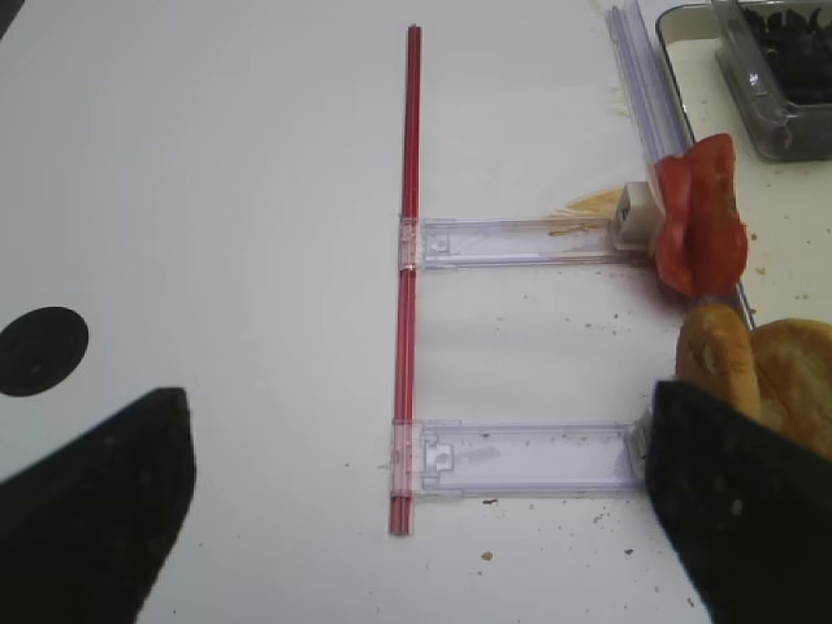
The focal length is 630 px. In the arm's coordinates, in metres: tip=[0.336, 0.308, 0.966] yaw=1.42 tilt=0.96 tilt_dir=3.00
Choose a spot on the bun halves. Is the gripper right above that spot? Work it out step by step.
Bun halves: pixel (748, 371)
Going straight down, the gripper lands at: (429, 595)
Offset right in the image ~ 0.127 m
Offset up in the image ~ 0.065 m
Image right, in the arm's axes = (cos(yaw), sin(yaw)) = (cos(1.42), sin(1.42)) = (0.150, 0.989)
Image up, in the arm's axes = (-sin(yaw), cos(yaw)) = (-0.989, 0.150)
Move = offset right * image right + offset up * image up = 0.127 * (0.150, 0.989) + 0.065 * (-0.989, 0.150) = (-0.045, 0.135) m
Target = tip + move = (0.336, 0.308) + (-0.045, 0.135) = (0.291, 0.443) m
Length of the move = sqrt((-0.045)**2 + 0.135**2) = 0.142 m
Lined up (within 0.02 m)? 0.142 >= 0.02, so no
